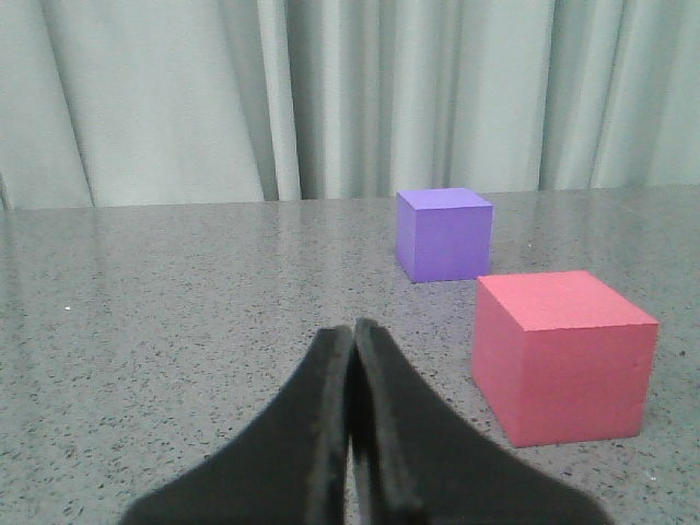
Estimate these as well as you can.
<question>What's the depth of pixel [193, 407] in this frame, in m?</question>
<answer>0.271 m.</answer>
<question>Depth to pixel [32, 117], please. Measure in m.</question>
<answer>0.587 m.</answer>
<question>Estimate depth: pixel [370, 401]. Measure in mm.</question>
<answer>90 mm.</answer>
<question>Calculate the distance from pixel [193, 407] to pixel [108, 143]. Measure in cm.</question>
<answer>44.2 cm.</answer>
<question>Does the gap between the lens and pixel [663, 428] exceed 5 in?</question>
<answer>Yes.</answer>
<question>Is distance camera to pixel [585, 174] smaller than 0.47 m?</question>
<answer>No.</answer>
